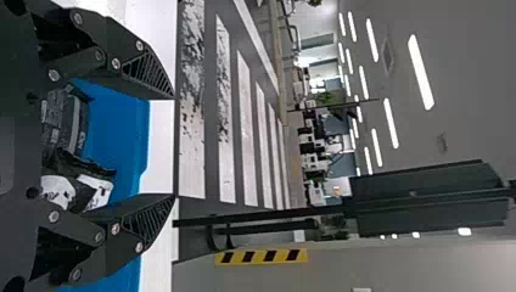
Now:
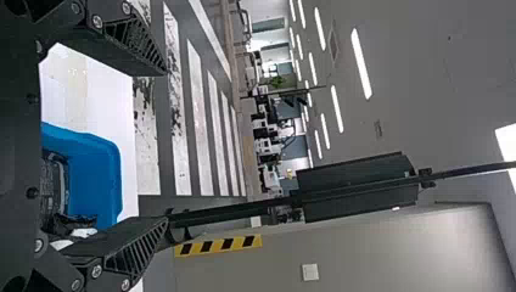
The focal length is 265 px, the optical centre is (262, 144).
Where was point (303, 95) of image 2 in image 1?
[353, 108]
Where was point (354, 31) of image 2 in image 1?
[412, 37]
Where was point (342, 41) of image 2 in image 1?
[397, 50]
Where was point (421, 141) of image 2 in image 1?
[501, 155]
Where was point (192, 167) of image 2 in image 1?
[237, 175]
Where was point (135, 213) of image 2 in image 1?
[169, 189]
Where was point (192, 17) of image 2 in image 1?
[244, 32]
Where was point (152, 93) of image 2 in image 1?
[202, 97]
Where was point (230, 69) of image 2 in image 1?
[278, 83]
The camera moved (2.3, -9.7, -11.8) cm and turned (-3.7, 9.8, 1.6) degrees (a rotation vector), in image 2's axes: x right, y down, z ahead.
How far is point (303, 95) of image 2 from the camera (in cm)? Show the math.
Same point in image 1: (353, 108)
Lens distortion: small
With the camera's turn undone = (353, 108) rotated by (3.7, -9.8, -1.6) degrees = (304, 90)
Shift in y = 90 - 95 = -5 px, too small to triangulate
Estimated depth ≈ 767.9 cm
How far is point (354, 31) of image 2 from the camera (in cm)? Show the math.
Same point in image 1: (412, 37)
Lens distortion: small
With the camera's turn undone = (412, 37) rotated by (3.7, -9.8, -1.6) degrees = (357, 22)
Shift in y = 22 - 31 = -9 px, too small to triangulate
Estimated depth ≈ 478.3 cm
